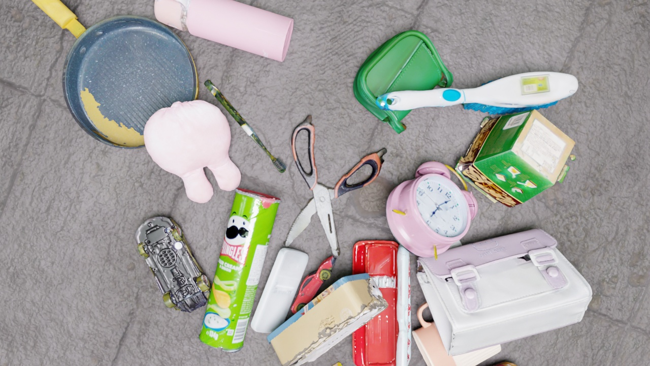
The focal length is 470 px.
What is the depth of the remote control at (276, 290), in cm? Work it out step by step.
Edge pixels: (296, 249), (263, 333)
True size across the view ~ 13.9 cm
Size in pixels = sqrt((296 - 263)**2 + (333 - 249)**2) = 90 px
Depth = focal length * true size / size in pixels = 470 * 13.9 / 90 = 72.6 cm
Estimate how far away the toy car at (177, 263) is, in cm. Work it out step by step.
Edge pixels: (149, 218), (195, 310)
True size across the view ~ 15.8 cm
Size in pixels = sqrt((195 - 149)**2 + (310 - 218)**2) = 103 px
Depth = focal length * true size / size in pixels = 470 * 15.8 / 103 = 72.1 cm
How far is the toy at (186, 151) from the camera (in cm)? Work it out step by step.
Edge pixels: (164, 107), (206, 202)
True size across the view ~ 15.4 cm
Size in pixels = sqrt((206 - 164)**2 + (202 - 107)**2) = 104 px
Depth = focal length * true size / size in pixels = 470 * 15.4 / 104 = 69.6 cm
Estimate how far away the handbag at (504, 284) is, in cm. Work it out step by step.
Edge pixels: (431, 315), (580, 273)
True size across the view ~ 22.4 cm
Size in pixels = sqrt((580 - 431)**2 + (315 - 273)**2) = 155 px
Depth = focal length * true size / size in pixels = 470 * 22.4 / 155 = 67.9 cm
